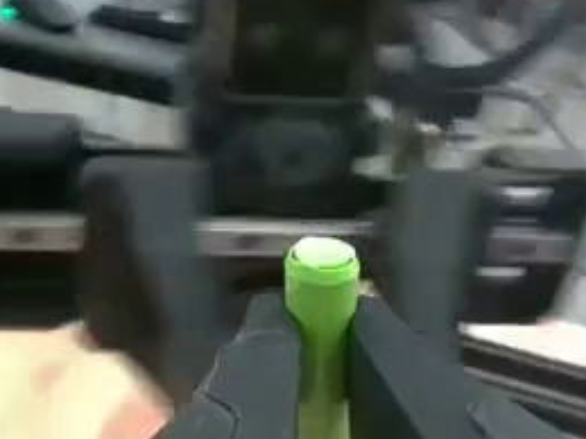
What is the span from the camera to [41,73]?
0.93m

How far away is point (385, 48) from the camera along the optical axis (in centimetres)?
20.0

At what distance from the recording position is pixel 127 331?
178 mm

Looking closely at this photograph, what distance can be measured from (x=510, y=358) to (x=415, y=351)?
56.7 cm

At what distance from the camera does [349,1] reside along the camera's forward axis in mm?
188

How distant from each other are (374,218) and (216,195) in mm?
44

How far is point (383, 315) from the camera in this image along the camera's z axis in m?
0.10

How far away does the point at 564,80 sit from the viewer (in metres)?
4.79

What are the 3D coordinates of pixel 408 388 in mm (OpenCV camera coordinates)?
(12, 17, 76)

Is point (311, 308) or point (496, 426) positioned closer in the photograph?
point (496, 426)

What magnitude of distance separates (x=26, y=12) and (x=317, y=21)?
0.87 meters

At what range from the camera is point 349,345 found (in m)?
0.10

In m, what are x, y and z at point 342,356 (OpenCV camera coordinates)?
(0.006, 0.018, 0.099)

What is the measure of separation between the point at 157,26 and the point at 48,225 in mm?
883

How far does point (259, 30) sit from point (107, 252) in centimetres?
6.9

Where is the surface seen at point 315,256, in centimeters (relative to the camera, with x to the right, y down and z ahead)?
(0.3, 0.5, 10.2)

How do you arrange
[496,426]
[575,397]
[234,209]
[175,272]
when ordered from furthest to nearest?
[575,397] → [234,209] → [175,272] → [496,426]

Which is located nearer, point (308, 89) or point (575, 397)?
point (308, 89)

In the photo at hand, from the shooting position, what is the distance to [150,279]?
0.16 m

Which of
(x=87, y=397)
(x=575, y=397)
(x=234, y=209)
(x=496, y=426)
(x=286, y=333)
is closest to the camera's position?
(x=496, y=426)

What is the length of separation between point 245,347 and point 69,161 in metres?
0.12

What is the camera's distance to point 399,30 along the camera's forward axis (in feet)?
0.64

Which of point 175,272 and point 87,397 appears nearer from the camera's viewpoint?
point 175,272
